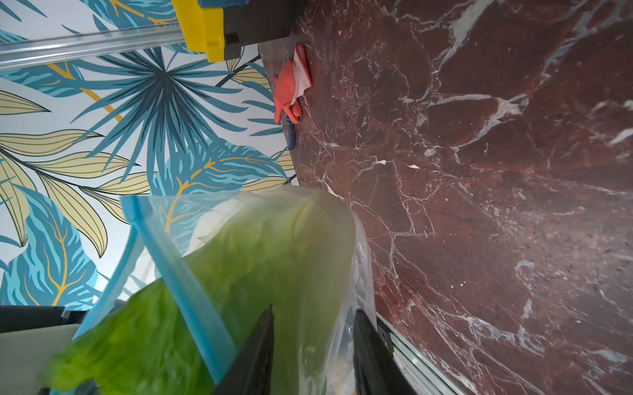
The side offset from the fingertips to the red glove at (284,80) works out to 57 mm to the left.
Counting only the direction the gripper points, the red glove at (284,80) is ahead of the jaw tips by 436 mm.
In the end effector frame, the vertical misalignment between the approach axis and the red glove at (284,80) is 80 mm up.
